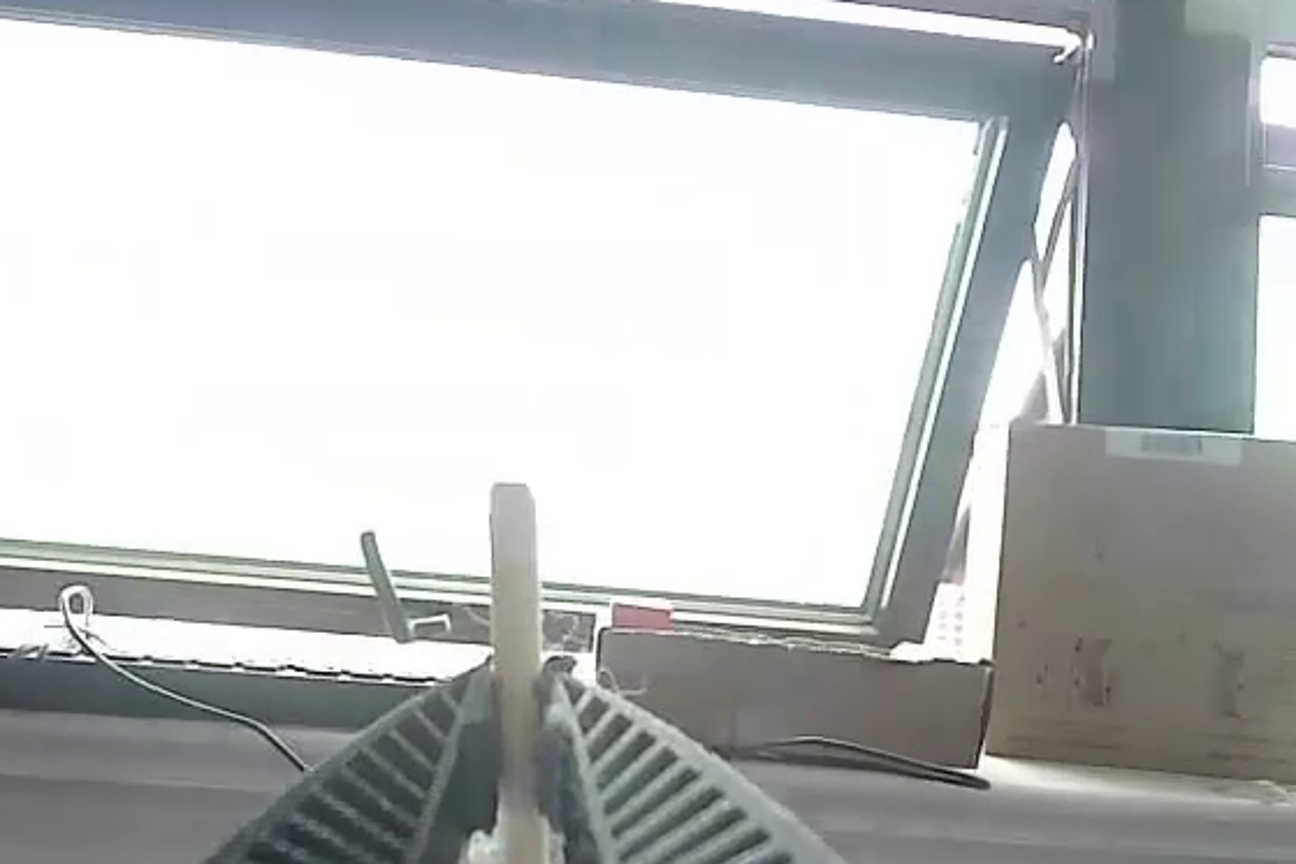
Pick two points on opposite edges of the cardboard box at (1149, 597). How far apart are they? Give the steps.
Physical span ≈ 18.2 cm
Edges: (1145, 771), (1153, 430)
Apparent span = √((1153 − 1145)² + (771 − 430)²) = 341 px
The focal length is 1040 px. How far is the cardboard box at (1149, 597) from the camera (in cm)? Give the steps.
Distance = focal length × physical span ÷ apparent span = 1040 × 18.2 ÷ 341 = 55.5 cm
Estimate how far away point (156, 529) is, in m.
0.874
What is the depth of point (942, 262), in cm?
81.0
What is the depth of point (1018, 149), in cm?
75.7
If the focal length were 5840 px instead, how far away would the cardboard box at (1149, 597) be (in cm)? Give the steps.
Distance = focal length × physical span ÷ apparent span = 5840 × 18.2 ÷ 341 = 311.7 cm
